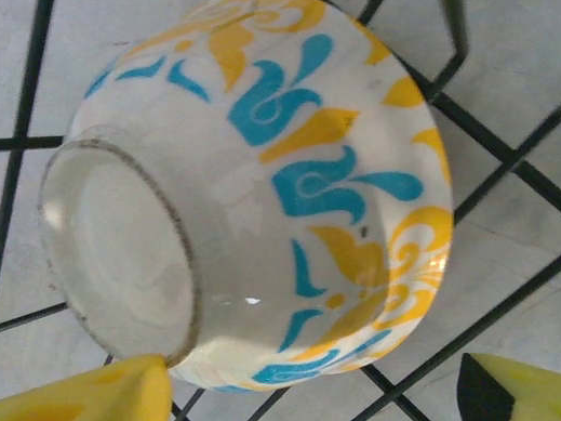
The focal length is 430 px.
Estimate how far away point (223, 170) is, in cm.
7.7
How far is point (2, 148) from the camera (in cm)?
12.8
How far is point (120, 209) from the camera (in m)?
0.086
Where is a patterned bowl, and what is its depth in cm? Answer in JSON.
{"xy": [245, 189], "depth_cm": 7.7}
